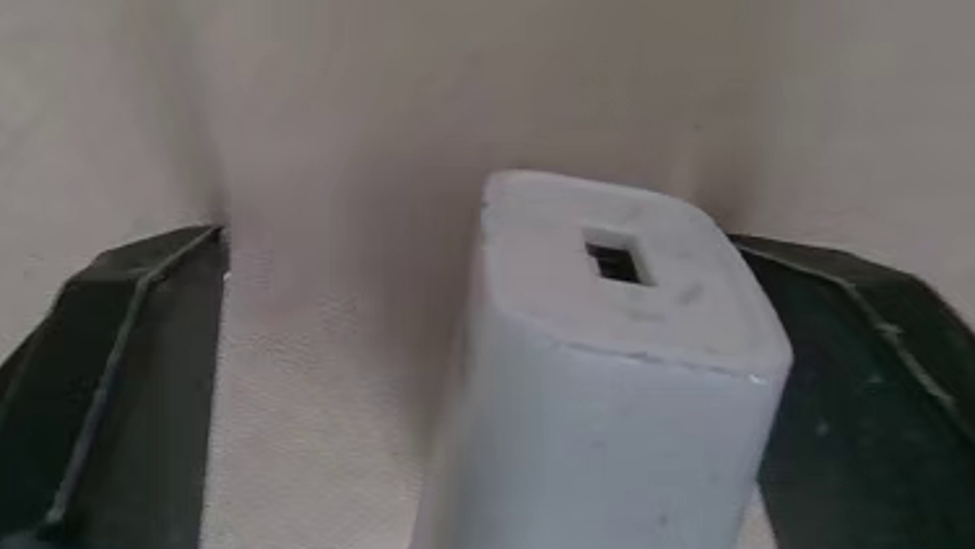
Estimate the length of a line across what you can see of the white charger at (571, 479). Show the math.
True size ≈ 2.3 cm
Edge pixels: (445, 454), (743, 514)
Size in the image = √((743 - 445)² + (514 - 454)²) = 304 px
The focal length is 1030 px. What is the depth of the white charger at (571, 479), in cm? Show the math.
Depth = focal length × true size / size in the image = 1030 × 2.3 / 304 = 7.8 cm
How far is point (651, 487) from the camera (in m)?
0.08
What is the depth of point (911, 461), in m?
0.07
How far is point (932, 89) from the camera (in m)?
0.10
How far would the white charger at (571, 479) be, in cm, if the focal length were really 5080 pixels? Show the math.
Depth = focal length × true size / size in the image = 5080 × 2.3 / 304 = 38.4 cm
